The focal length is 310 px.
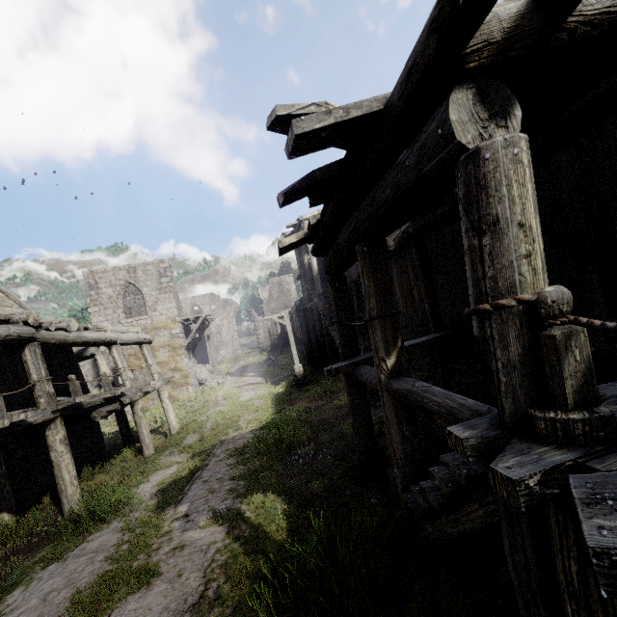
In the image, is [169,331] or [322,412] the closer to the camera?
[322,412]

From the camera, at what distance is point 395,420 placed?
158 inches

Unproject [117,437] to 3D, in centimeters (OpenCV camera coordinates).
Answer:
(-1099, 739, 1772)

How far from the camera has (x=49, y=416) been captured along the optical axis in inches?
311

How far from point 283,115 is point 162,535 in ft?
22.7

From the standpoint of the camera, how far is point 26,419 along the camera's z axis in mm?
7266

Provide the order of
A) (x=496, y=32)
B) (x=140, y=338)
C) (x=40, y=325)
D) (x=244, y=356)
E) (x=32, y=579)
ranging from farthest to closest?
(x=244, y=356)
(x=140, y=338)
(x=40, y=325)
(x=32, y=579)
(x=496, y=32)

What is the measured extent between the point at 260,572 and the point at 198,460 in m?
5.72

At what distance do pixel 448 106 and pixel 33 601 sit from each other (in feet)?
25.7

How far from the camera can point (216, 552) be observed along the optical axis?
458 centimetres

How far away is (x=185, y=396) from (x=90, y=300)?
10.2 m

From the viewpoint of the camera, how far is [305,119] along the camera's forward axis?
2490 mm

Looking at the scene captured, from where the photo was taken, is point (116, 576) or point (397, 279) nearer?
point (116, 576)

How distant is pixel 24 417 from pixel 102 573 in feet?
13.8

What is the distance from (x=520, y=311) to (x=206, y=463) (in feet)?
29.9

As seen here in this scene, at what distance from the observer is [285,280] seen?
168ft

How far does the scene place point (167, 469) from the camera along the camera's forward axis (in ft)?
30.4

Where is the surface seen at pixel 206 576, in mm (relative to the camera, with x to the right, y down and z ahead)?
(-1355, 3576, 4109)

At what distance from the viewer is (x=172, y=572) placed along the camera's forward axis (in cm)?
441

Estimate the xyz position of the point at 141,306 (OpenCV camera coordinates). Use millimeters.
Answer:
(-15825, -228, 29188)

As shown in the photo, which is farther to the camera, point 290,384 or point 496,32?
point 290,384

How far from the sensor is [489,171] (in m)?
1.91

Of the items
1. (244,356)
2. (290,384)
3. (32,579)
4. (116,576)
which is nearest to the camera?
(116,576)
